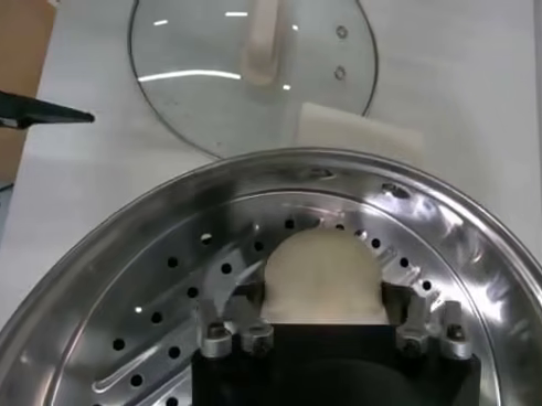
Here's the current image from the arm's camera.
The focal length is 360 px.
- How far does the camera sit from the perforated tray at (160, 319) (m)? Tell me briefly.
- About 0.251 m.
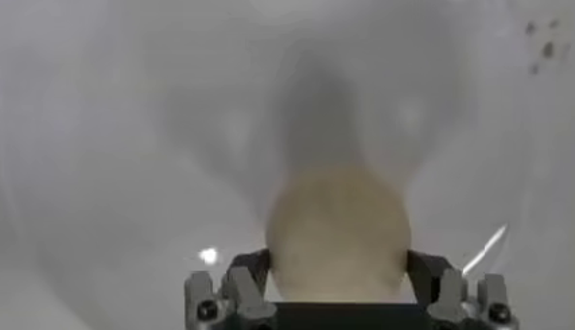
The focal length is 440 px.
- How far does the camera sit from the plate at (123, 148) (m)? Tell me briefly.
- About 0.273 m.
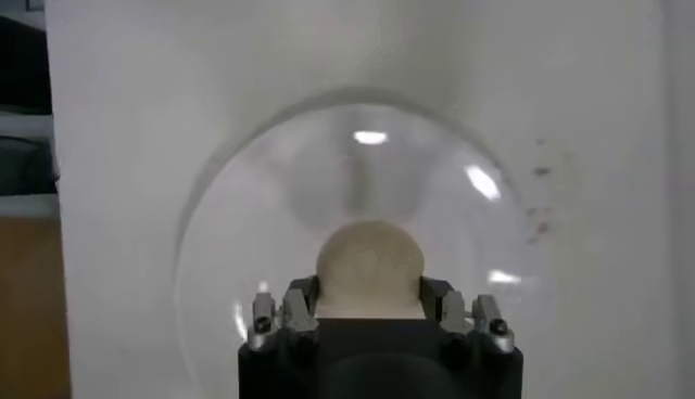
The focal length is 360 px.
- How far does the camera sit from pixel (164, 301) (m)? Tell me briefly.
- About 0.331 m.
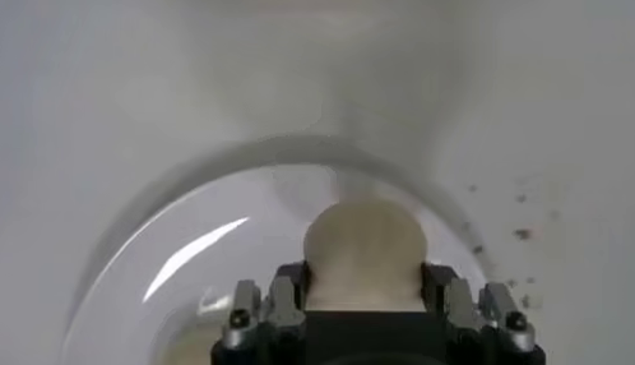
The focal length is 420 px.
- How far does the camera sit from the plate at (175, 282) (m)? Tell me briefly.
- About 0.348 m.
